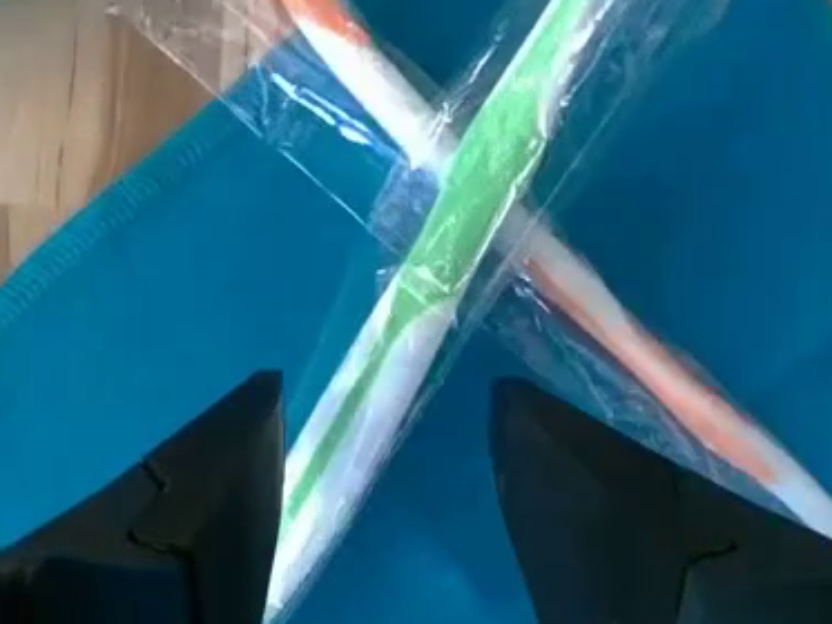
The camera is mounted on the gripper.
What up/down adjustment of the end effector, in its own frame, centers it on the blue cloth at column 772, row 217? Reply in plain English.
It's 2.5 centimeters up.
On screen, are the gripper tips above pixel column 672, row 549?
Yes.
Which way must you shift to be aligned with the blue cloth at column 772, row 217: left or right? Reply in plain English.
Right, no doubt.
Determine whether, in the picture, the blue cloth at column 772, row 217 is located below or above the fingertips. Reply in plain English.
The blue cloth at column 772, row 217 appears above the fingertips in the picture.
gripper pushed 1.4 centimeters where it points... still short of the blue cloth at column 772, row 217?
yes
